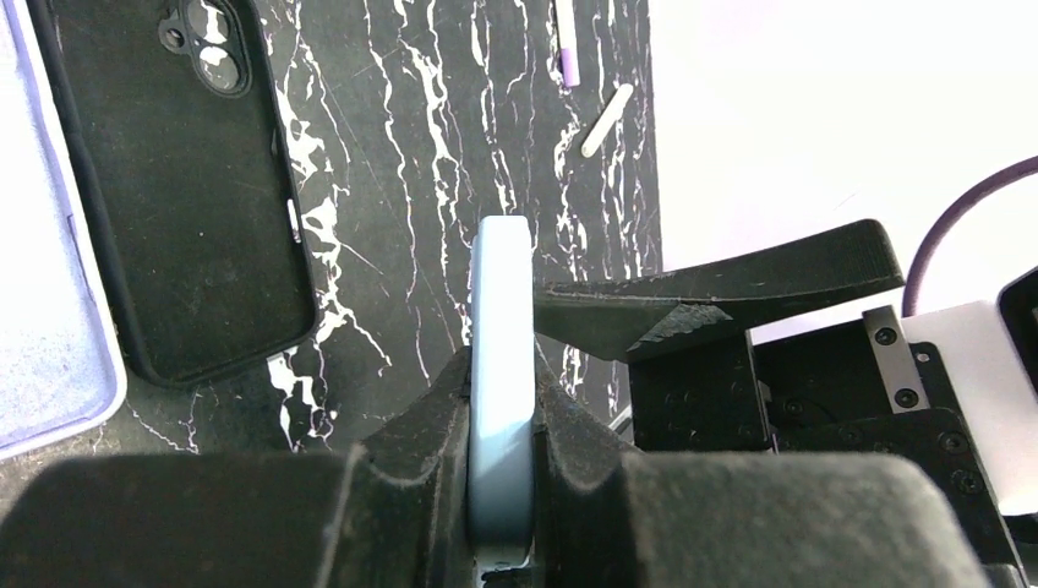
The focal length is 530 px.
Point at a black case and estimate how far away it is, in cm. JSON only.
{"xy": [184, 184], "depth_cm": 19.9}
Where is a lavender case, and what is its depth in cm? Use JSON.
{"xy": [49, 306], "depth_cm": 16.5}
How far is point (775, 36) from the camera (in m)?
0.58
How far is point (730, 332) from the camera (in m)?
0.18
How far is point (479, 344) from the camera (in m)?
0.10
